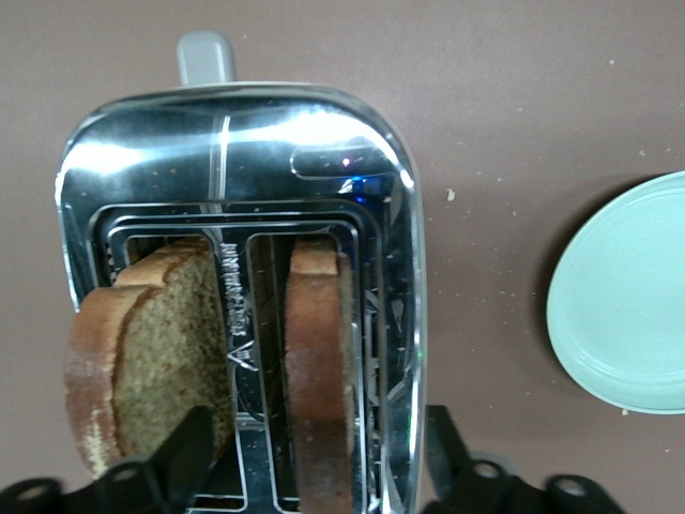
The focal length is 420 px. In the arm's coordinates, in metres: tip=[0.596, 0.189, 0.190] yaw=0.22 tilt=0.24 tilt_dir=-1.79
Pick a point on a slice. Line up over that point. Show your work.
Slice: pixel (146, 358)
Spot straight below the gripper: (319, 418)
Error right in the picture ≈ -0.063 m
Error up in the picture ≈ 0.029 m
Picture right, in the arm's axes = (cos(yaw), sin(yaw)) = (cos(0.22), sin(0.22)) = (0.976, 0.218)
Picture up, in the arm's axes = (-sin(yaw), cos(yaw)) = (-0.218, 0.976)
Move = error right * picture right + error up * picture up = -0.063 * (0.976, 0.218) + 0.029 * (-0.218, 0.976) = (-0.068, 0.015) m
New position = tip + move = (0.596, 0.189) + (-0.068, 0.015) = (0.528, 0.204) m
Length of the move = sqrt((-0.068)^2 + 0.015^2) = 0.070 m
Lined up before moving (within 0.02 m)? 0.070 >= 0.02, so no
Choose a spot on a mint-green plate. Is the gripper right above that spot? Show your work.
Mint-green plate: pixel (617, 289)
Spot straight below the gripper: (319, 418)
Error right in the picture ≈ 0.210 m
Error up in the picture ≈ -0.018 m (measured parallel to the ground, though from here the point appears above the landing spot)
Picture right, in the arm's axes = (cos(yaw), sin(yaw)) = (cos(0.22), sin(0.22)) = (0.976, 0.218)
Picture up, in the arm's axes = (-sin(yaw), cos(yaw)) = (-0.218, 0.976)
Move = error right * picture right + error up * picture up = 0.210 * (0.976, 0.218) + (-0.018) * (-0.218, 0.976) = (0.209, 0.028) m
New position = tip + move = (0.596, 0.189) + (0.209, 0.028) = (0.805, 0.217) m
Length of the move = sqrt(0.209^2 + 0.028^2) = 0.211 m
Lined up (within 0.02 m)? 0.211 >= 0.02, so no
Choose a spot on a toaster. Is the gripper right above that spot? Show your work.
Toaster: pixel (248, 166)
Spot straight below the gripper: (319, 418)
Error right in the picture ≈ -0.024 m
Error up in the picture ≈ 0.097 m
Picture right, in the arm's axes = (cos(yaw), sin(yaw)) = (cos(0.22), sin(0.22)) = (0.976, 0.218)
Picture up, in the arm's axes = (-sin(yaw), cos(yaw)) = (-0.218, 0.976)
Move = error right * picture right + error up * picture up = -0.024 * (0.976, 0.218) + 0.097 * (-0.218, 0.976) = (-0.045, 0.089) m
New position = tip + move = (0.596, 0.189) + (-0.045, 0.089) = (0.551, 0.278) m
Length of the move = sqrt((-0.045)^2 + 0.089^2) = 0.100 m
Lined up (within 0.02 m)? 0.100 >= 0.02, so no
